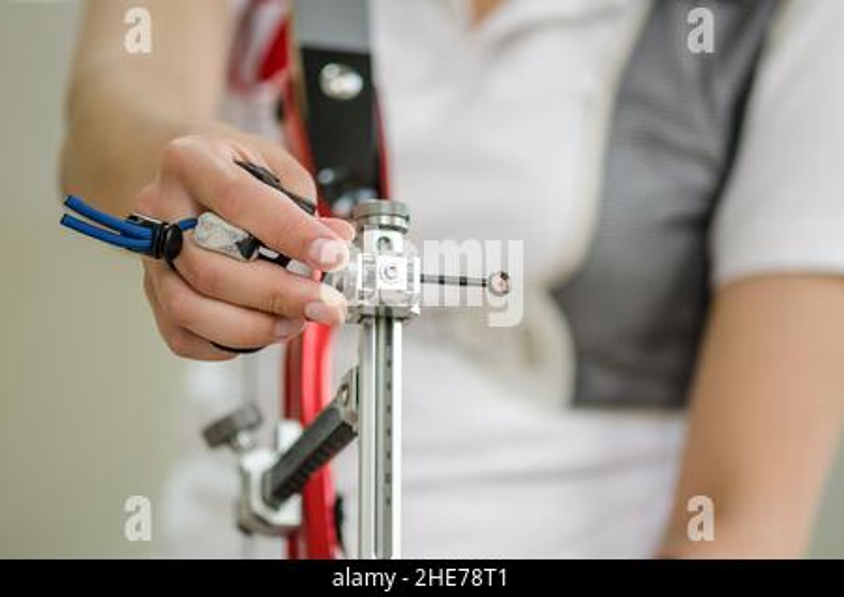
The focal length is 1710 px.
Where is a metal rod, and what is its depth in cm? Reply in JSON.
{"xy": [379, 438], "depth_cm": 57.9}
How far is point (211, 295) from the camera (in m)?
0.572
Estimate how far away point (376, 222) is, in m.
0.565
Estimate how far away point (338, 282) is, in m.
0.557
